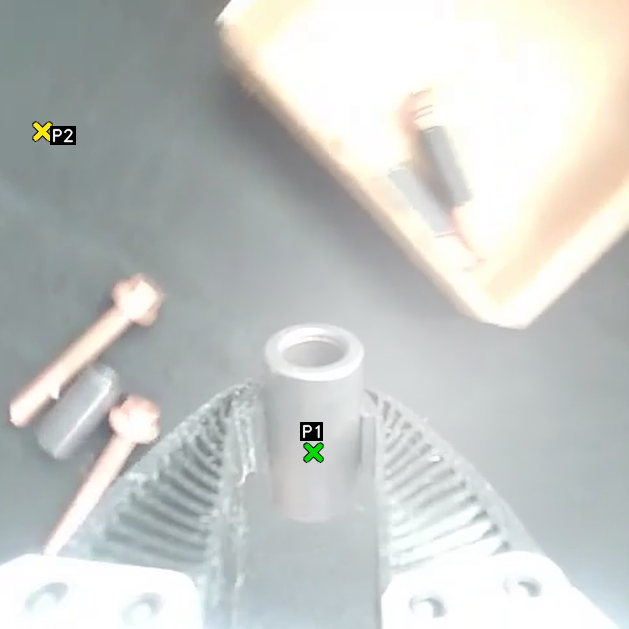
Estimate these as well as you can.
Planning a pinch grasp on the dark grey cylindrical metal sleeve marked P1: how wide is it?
1.9 cm
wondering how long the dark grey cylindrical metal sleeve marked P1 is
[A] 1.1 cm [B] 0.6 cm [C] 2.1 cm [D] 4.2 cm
[D]
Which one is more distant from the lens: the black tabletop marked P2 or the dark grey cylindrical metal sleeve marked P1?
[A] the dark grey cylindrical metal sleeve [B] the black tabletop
[B]
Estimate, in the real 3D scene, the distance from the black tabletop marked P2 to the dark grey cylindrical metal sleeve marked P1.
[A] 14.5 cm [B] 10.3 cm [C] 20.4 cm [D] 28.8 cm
[C]
